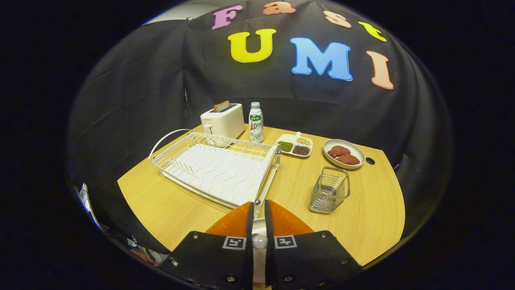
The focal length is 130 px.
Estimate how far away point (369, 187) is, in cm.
32.5
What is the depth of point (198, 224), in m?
0.253
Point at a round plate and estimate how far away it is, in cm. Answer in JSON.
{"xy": [333, 142], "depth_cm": 56.8}
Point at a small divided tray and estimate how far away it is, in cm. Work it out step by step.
Pixel: (294, 139)
Opposite edges: (277, 139), (312, 147)
Apparent span = sqrt((312 - 277)^2 + (147 - 139)^2) = 36 px
Physical span ≈ 16.3 cm
Distance = focal length * physical span / apparent span = 130 * 16.3 / 36 = 58.9 cm
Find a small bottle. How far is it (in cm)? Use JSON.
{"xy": [256, 126], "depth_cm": 53.6}
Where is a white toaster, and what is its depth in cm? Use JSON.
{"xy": [222, 123], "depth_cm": 48.3}
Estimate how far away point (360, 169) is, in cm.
41.5
